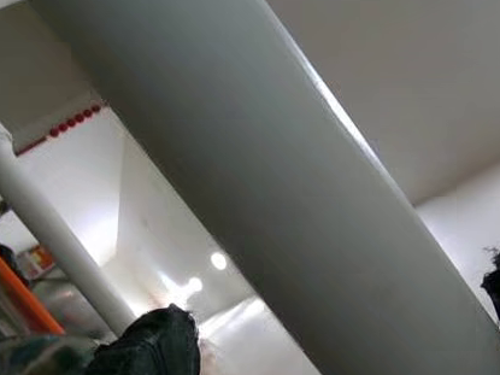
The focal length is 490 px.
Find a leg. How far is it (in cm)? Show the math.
Pixel: (313, 279)
Endpoints: (259, 294), (396, 186)
Span in the image = sqrt((396 - 259)^2 + (294 - 186)^2) = 174 px
Actual span ≈ 2.7 cm
Depth = focal length * actual span / span in the image = 490 * 2.7 / 174 = 7.6 cm
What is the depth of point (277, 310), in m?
0.07
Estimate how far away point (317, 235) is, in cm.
7.0
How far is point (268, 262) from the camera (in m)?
0.07
